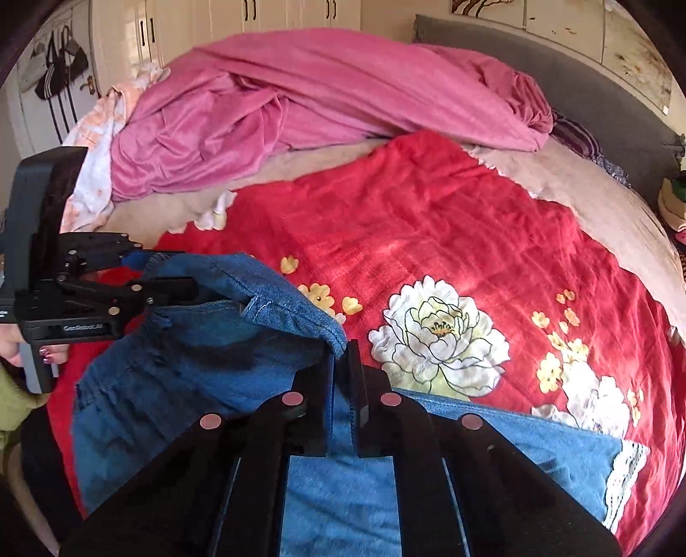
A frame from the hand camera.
From the lens, the point at (x=168, y=129) is about 13.7 in away.
From where the picture was taken, the point at (x=446, y=136) is about 18.7 in away.
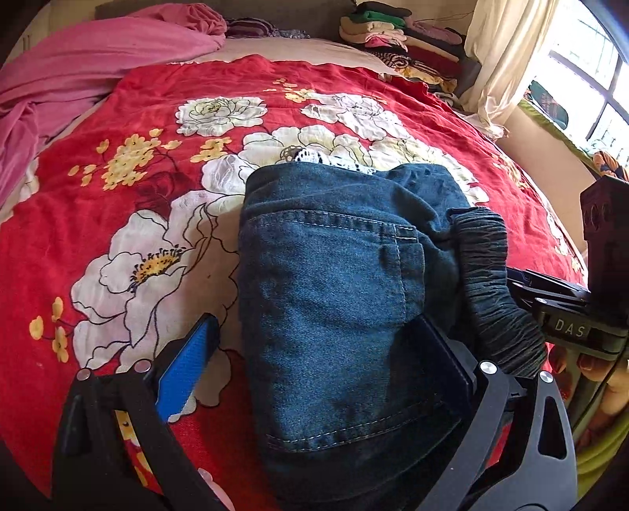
From the lens, the point at (x=482, y=77) is about 40.5 in away.
From where the picture was taken, the point at (x=385, y=70) is about 30.3 in away.
